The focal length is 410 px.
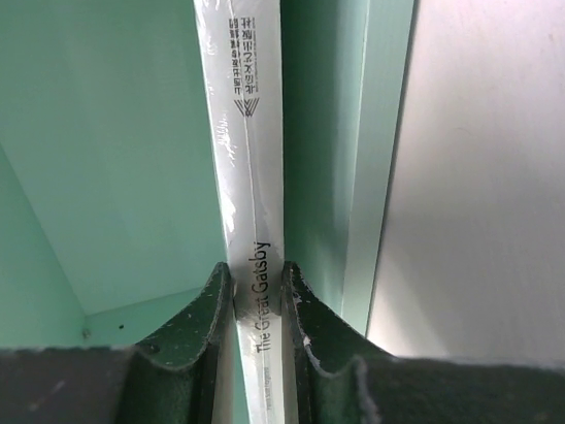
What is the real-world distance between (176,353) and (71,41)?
255mm

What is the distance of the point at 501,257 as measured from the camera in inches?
3.34

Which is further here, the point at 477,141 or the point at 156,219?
the point at 156,219

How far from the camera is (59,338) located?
1.057 feet

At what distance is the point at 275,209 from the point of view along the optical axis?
114 mm

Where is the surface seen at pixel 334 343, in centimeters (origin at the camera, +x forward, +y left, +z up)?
(7.8, -1.0, -2.5)

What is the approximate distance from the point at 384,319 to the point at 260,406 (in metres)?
0.058

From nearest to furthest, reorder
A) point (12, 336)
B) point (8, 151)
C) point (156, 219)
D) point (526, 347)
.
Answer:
point (526, 347) < point (12, 336) < point (8, 151) < point (156, 219)

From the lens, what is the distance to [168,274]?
1.309 feet

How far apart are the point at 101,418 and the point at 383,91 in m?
0.094

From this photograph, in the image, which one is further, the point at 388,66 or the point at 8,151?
the point at 8,151

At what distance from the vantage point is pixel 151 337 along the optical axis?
0.261ft

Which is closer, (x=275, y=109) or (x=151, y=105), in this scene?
(x=275, y=109)

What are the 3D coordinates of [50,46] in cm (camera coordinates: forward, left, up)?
(25.1, 14.8, 10.5)

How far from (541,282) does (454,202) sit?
0.086 feet

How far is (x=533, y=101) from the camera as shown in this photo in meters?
0.070

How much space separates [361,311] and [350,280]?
0.062 feet

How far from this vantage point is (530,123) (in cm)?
7.1

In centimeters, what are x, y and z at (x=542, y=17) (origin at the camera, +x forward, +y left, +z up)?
(6.5, -4.2, 3.1)

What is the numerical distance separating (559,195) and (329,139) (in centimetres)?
6.8

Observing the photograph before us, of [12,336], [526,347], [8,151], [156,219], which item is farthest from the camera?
[156,219]

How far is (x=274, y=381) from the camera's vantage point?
0.472 ft

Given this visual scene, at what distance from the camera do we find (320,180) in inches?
5.54
